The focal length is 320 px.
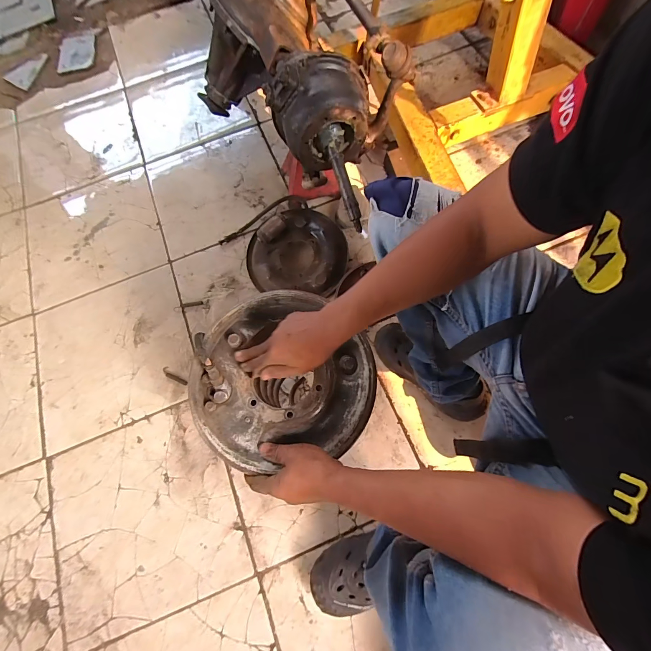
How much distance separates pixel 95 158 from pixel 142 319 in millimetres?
637

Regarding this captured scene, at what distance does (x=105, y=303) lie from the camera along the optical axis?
0.88m

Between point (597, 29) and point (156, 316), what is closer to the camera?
point (156, 316)

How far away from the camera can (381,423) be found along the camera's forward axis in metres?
0.74

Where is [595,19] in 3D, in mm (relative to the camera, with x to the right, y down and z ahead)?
(819, -929, 963)

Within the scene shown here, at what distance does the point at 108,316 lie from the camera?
0.86 meters

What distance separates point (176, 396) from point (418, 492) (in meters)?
0.65

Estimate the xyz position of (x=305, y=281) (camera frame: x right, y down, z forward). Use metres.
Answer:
(-0.052, -0.115, 0.836)

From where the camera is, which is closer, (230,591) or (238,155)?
(230,591)

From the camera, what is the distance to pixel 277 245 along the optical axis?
87.2 cm

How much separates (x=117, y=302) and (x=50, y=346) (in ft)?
0.65

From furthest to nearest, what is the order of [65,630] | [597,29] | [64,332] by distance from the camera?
1. [597,29]
2. [64,332]
3. [65,630]

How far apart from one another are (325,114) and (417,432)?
26.61 inches

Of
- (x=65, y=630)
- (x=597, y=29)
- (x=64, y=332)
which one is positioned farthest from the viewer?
(x=597, y=29)

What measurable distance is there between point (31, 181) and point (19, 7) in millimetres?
903

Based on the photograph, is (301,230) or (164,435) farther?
(301,230)

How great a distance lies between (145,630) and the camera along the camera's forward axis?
2.097 feet

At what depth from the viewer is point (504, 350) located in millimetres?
427

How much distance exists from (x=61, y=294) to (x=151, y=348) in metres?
0.33

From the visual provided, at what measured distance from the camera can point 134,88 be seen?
1.14 metres

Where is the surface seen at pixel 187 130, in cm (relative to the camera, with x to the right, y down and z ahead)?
(-47.5, -67.2, 109.3)

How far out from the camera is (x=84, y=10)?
1242 mm

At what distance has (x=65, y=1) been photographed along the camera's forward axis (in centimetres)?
129.2
